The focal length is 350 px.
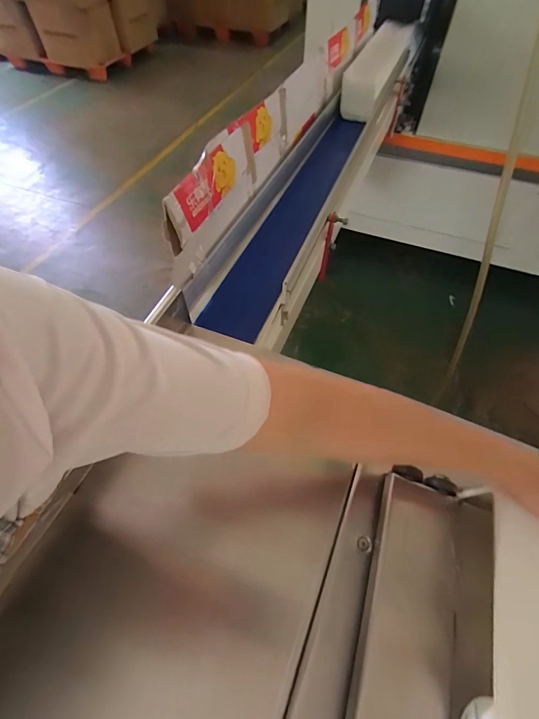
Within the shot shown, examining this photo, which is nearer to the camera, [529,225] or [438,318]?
[529,225]

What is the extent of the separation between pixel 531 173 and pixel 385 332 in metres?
0.857

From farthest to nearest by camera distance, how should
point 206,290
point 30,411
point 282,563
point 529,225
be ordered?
1. point 529,225
2. point 282,563
3. point 206,290
4. point 30,411

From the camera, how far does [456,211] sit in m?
1.569

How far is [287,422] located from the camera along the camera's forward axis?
329 millimetres

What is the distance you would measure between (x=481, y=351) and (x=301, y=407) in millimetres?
1529

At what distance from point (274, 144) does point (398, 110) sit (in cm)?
75.4

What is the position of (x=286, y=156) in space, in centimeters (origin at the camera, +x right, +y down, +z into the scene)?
(3.7, -44.0, 76.0)

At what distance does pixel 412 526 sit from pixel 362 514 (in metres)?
0.070

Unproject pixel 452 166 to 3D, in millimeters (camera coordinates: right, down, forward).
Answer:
(751, -792, 1440)

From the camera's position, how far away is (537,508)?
12.36 inches

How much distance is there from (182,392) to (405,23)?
1.537m

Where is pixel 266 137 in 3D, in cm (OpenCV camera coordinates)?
(-0.6, -41.9, 66.1)

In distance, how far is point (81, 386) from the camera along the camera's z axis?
177 millimetres

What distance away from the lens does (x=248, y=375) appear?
0.786ft

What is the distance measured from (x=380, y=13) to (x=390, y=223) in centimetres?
82.3

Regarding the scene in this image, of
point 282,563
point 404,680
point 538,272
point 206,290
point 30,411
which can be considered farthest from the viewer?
point 538,272

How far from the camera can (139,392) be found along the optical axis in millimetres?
190

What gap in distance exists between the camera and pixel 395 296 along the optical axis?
1.864 meters

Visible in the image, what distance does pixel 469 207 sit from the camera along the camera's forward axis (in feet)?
5.026

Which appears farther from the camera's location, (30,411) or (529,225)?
(529,225)

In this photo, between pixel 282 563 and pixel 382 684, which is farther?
pixel 282 563

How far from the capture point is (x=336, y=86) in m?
0.916
